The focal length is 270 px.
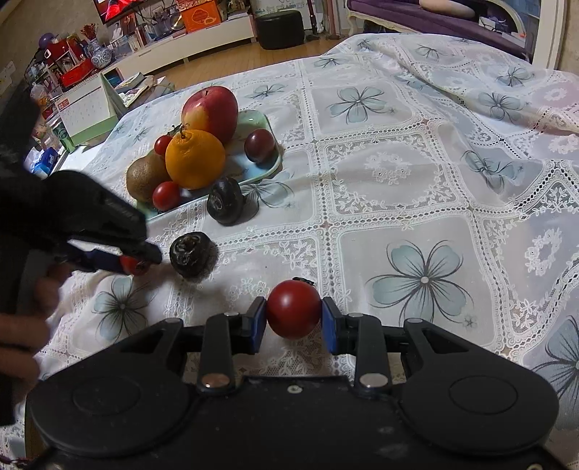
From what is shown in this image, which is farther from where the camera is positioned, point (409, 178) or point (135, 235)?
point (409, 178)

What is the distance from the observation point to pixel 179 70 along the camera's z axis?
199.5 cm

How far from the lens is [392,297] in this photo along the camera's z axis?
0.578 ft

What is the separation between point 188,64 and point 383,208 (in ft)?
8.981

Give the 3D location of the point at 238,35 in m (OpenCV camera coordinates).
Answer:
(-0.552, -1.931, 1.984)

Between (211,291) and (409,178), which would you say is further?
(409,178)

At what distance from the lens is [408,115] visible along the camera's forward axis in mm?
272

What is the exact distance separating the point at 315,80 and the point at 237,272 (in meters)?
0.356

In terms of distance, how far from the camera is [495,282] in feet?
0.551

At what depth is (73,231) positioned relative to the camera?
0.128 meters

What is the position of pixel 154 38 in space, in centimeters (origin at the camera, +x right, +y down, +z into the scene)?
(-158.0, -222.0, 206.4)

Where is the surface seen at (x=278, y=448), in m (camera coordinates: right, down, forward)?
(-0.003, 0.038, 0.038)

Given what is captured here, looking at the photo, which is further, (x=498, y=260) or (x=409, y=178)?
(x=409, y=178)

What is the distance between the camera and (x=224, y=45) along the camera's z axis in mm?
2075

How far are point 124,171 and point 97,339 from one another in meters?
0.265

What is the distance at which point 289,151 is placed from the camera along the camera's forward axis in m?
0.293

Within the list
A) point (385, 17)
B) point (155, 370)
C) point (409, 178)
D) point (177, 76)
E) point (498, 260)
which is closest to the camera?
point (155, 370)

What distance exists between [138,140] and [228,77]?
0.831ft

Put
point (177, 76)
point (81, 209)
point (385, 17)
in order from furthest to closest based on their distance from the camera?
point (177, 76)
point (385, 17)
point (81, 209)

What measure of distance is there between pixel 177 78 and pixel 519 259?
2510mm

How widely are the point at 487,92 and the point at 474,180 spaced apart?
0.187m

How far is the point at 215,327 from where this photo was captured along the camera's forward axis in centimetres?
8.4

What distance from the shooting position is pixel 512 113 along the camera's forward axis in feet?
0.824
